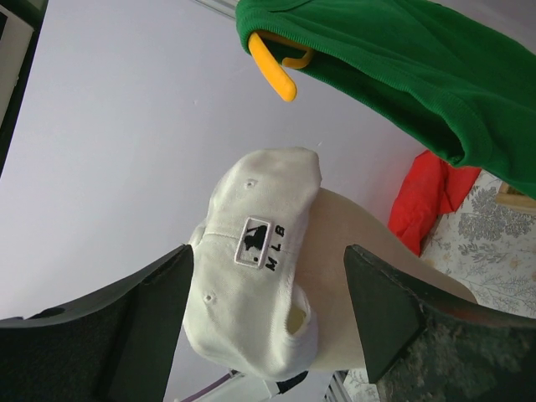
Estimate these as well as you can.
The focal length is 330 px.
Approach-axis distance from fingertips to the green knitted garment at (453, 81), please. 15.7 centimetres.
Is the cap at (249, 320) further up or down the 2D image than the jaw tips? Down.
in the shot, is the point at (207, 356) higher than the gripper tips No.
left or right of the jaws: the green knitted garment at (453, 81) Right.
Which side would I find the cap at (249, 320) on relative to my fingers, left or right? Left.
